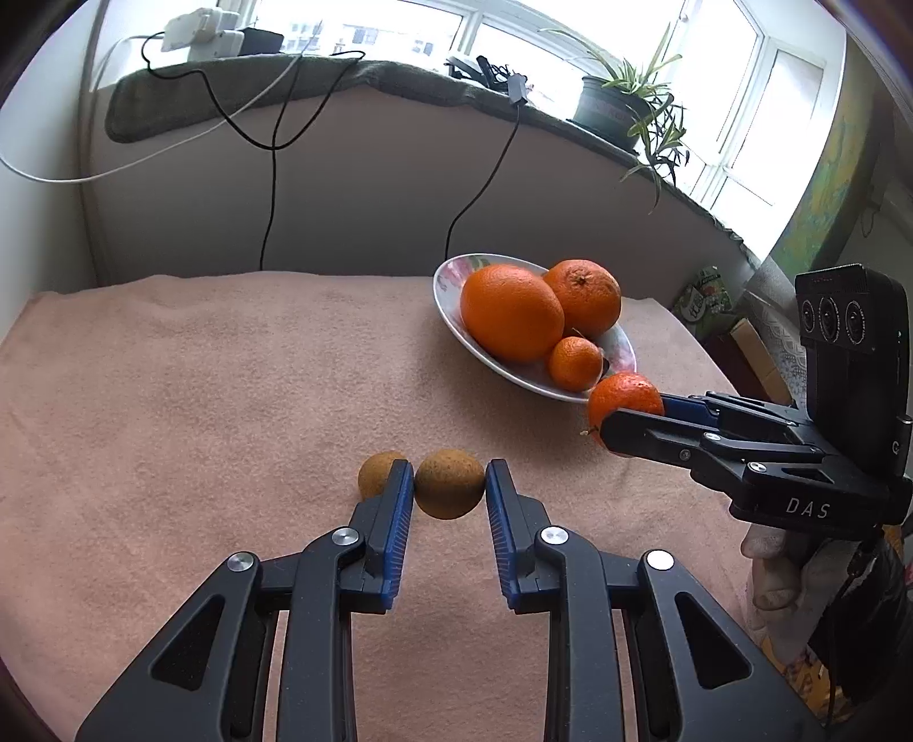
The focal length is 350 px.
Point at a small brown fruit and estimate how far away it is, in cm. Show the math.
Pixel: (448, 478)
Opposite edges: (449, 449), (449, 519)
Size in pixels = 519 - 449 = 70 px
Actual size: about 2.5 cm
Distance from the camera = focal length * actual size / size in pixels = 350 * 2.5 / 70 = 12.5 cm
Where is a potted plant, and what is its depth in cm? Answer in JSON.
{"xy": [613, 109], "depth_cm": 40.6}
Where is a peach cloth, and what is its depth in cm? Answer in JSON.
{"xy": [178, 423], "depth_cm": 14.9}
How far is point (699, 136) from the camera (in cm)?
114.0
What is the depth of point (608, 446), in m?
0.14
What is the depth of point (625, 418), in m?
0.13
